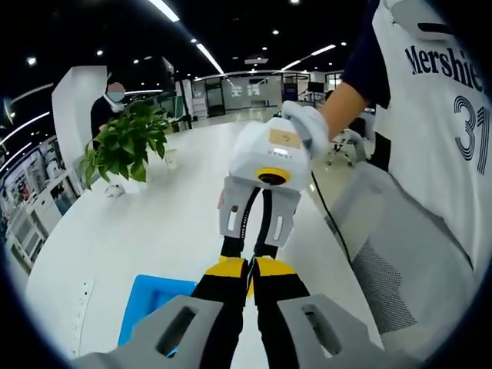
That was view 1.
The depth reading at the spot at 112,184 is 20.2 inches.
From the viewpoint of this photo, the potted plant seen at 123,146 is 14.7 inches away.
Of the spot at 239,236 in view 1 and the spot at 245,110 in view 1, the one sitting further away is the spot at 245,110 in view 1.
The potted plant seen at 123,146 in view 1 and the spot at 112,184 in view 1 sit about 10.7 inches from each other.
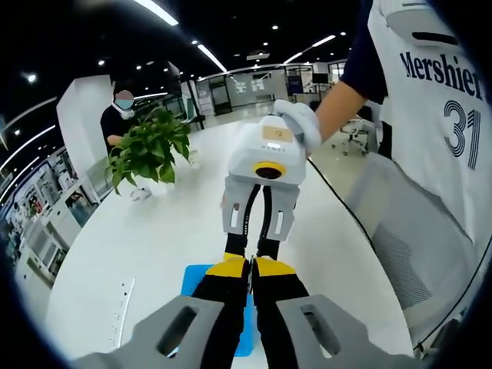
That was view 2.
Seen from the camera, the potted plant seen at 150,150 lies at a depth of 17.7 inches.
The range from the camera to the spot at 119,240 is 16.5 inches.
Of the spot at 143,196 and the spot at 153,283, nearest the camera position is the spot at 153,283.
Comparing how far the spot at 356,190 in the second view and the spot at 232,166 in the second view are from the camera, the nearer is the spot at 232,166 in the second view.
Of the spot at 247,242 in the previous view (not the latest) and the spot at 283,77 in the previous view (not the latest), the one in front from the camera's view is the spot at 247,242 in the previous view (not the latest).
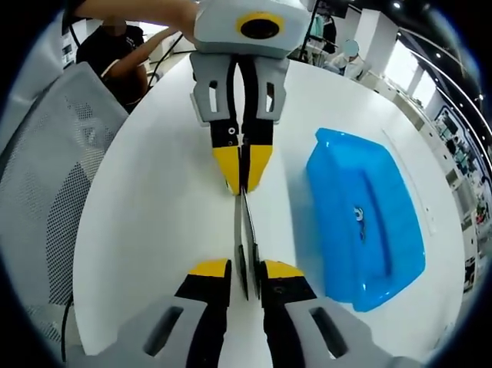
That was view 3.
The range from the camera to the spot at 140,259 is 4.4 inches.
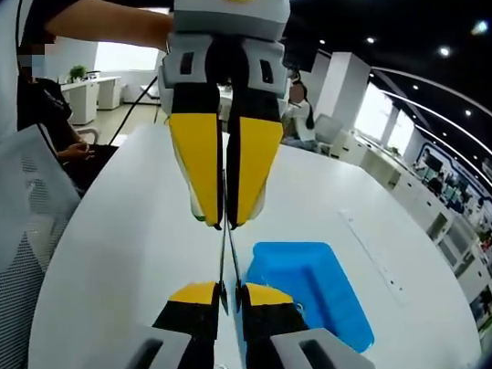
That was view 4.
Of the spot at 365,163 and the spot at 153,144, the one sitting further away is the spot at 365,163.
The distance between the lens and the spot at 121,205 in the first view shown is 18.9 inches.
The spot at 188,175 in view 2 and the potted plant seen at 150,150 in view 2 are 11.6 inches apart.
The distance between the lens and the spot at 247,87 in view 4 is 3.8 inches.
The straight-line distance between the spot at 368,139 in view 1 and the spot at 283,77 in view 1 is 157.2 inches.
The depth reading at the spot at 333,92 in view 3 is 14.0 inches.
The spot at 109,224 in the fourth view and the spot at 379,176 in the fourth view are 136.6 inches apart.
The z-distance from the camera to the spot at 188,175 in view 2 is 28.8 inches.
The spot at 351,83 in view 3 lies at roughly 19.5 inches from the camera.
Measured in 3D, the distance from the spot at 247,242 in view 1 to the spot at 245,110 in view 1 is 239.4 inches.
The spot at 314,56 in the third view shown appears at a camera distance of 59.7 inches.
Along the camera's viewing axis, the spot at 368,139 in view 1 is 120.0 inches out.
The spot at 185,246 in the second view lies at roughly 14.9 inches from the camera.
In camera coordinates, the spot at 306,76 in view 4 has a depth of 154.0 inches.
